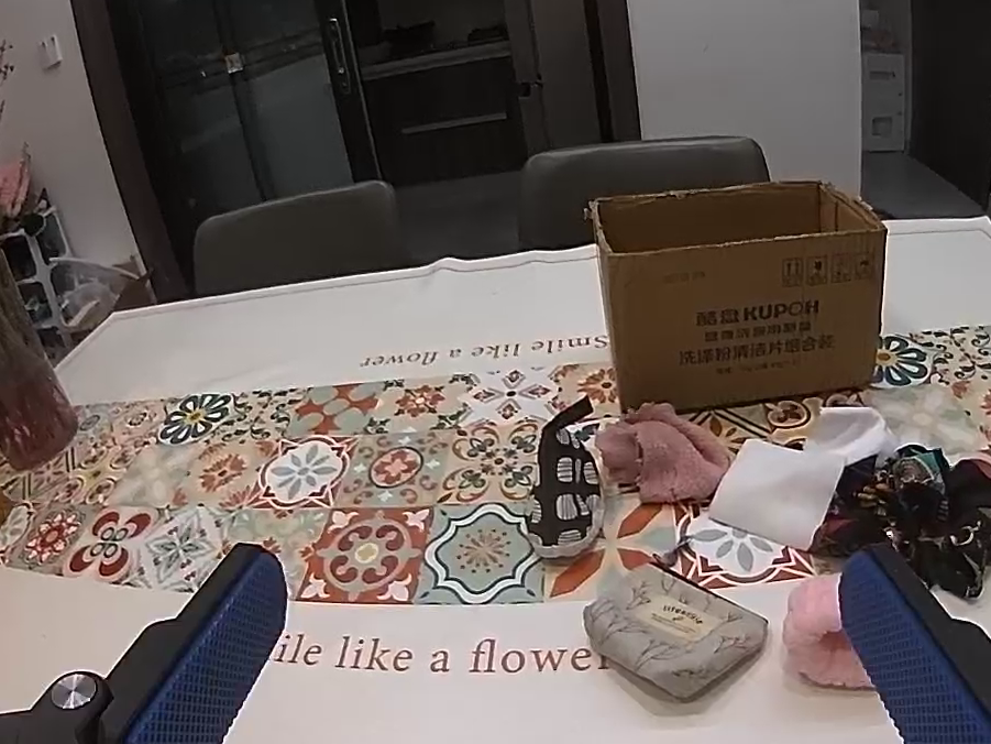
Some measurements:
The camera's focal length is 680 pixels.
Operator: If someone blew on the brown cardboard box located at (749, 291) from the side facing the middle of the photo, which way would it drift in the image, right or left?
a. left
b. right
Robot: b
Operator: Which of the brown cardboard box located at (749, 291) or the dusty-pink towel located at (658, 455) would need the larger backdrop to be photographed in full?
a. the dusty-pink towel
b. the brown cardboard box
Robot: b
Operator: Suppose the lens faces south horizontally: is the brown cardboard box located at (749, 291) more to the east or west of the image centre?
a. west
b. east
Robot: a
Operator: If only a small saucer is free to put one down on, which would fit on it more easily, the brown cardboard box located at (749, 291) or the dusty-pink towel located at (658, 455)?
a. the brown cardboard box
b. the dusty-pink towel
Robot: b
